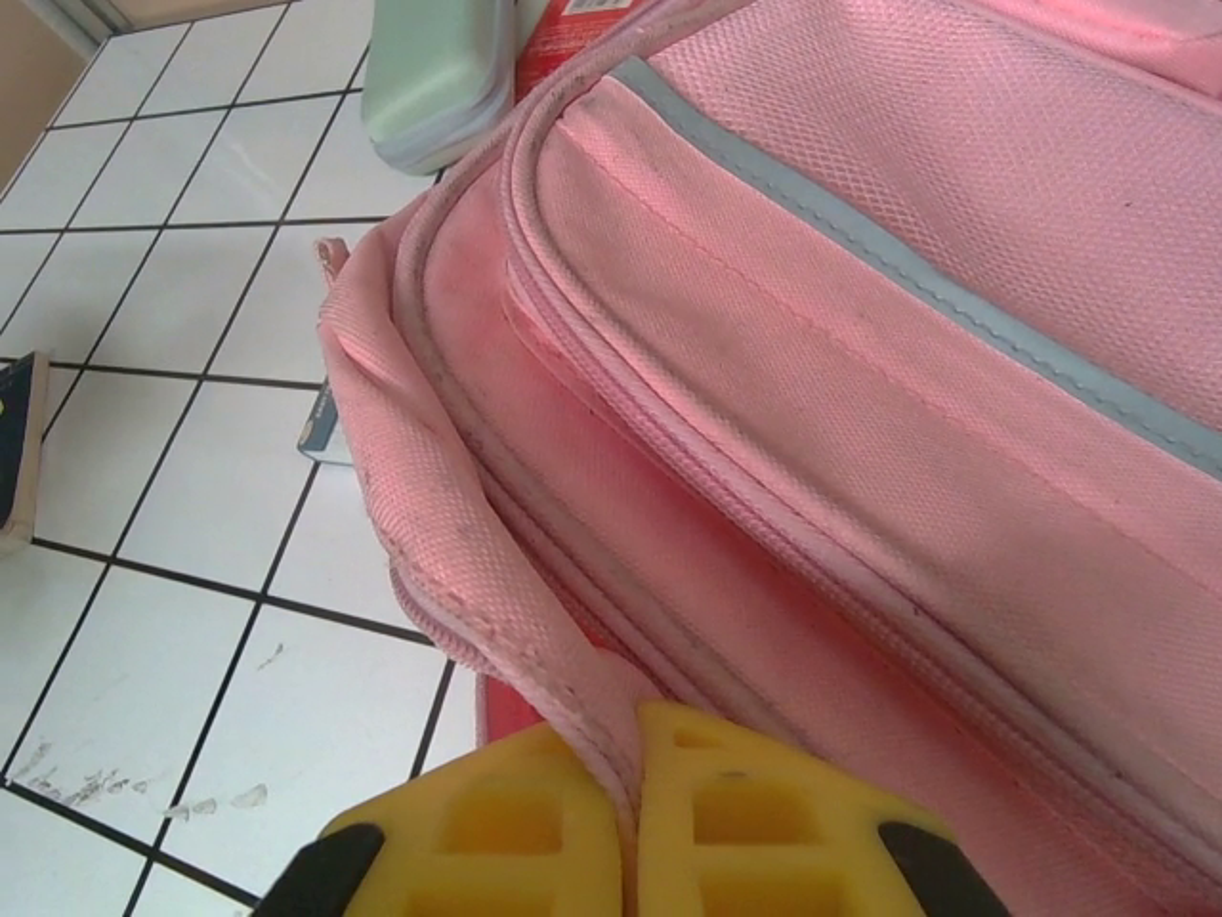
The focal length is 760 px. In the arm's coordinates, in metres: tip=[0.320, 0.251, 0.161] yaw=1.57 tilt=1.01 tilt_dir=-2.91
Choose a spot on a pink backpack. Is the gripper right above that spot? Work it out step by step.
Pink backpack: at (778, 390)
Going straight down, the gripper lands at: (627, 745)
Offset right in the picture ≈ 0.022 m
Offset up in the picture ≈ 0.059 m
Picture right, in the arm's axes = (cos(yaw), sin(yaw)) = (cos(1.57), sin(1.57)) = (0.001, 1.000)
Picture up, in the arm's axes = (-sin(yaw), cos(yaw)) = (-1.000, 0.001)
Move = offset right × picture right + offset up × picture up = 0.022 × (0.001, 1.000) + 0.059 × (-1.000, 0.001) = (-0.059, 0.022) m
New position = tip + move = (0.320, 0.251) + (-0.059, 0.022) = (0.261, 0.273) m
Length of the move = √((-0.059)² + 0.022²) = 0.063 m
Lined up (within 0.02 m)? 0.063 ≥ 0.02, so no
